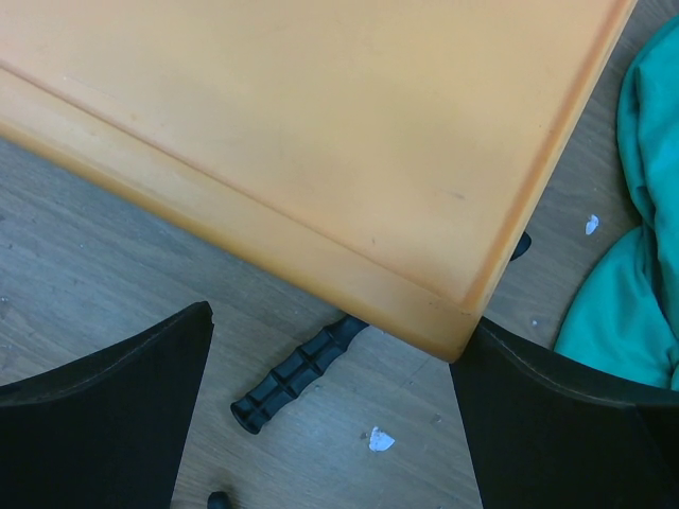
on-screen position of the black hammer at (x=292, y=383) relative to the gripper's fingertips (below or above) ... below
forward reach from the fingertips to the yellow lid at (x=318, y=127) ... 1.4 centimetres
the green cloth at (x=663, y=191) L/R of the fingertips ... right
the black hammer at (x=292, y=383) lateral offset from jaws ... left 2.3 centimetres
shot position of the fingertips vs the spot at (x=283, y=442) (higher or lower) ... higher
